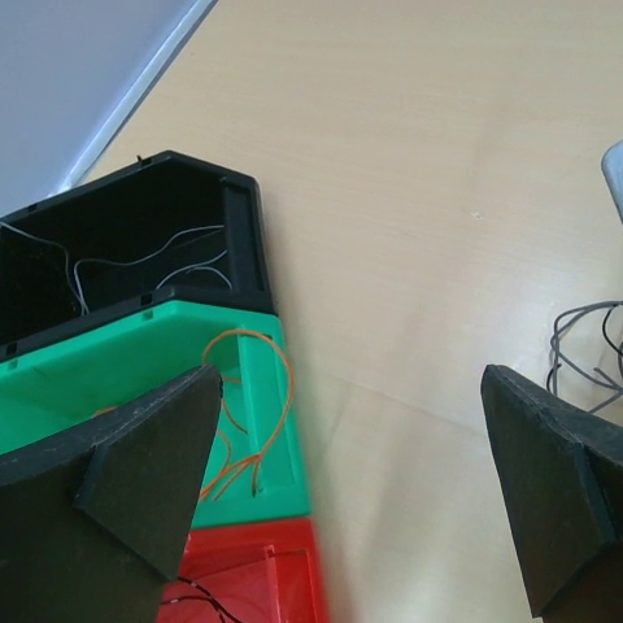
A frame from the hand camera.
1. What's the lateral misalignment of the black bin @ (243, 248) relative to the jaws? Use a full sentence.
Lining my fingers up with the black bin @ (243, 248) takes a sideways move of 2.9 inches left.
2. Left or right: where is the green bin @ (29, 391) relative to the jaws? Use a full sentence.
With respect to the fingers, the green bin @ (29, 391) is located on the left.
3. Say how far the tool tip is from the red bin @ (256, 586). Use a full sentence.
Measured at the fingertips, my distance to the red bin @ (256, 586) is 7.2 inches.
4. remaining gripper advance to the green bin @ (29, 391)? Use a full sentence.
Counting only the direction the gripper points, the green bin @ (29, 391) is ahead of the jaw tips by 2.9 inches.
